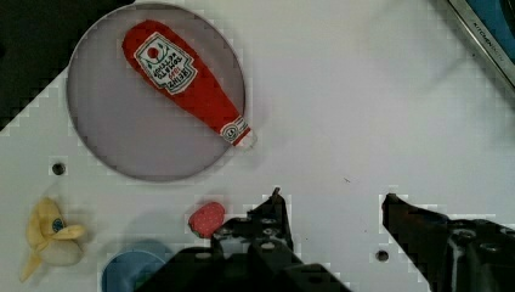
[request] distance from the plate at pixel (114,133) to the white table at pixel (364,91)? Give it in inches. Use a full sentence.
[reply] From the plate to the white table it is 14.1 in.
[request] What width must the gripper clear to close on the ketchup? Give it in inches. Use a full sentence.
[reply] A gripper closing on the ketchup needs an opening of about 2.5 in.
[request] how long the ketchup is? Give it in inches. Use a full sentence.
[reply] At full length, the ketchup measures close to 8.6 in.
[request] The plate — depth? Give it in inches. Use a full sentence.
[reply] The z-distance from the camera to the plate is 20.7 in.
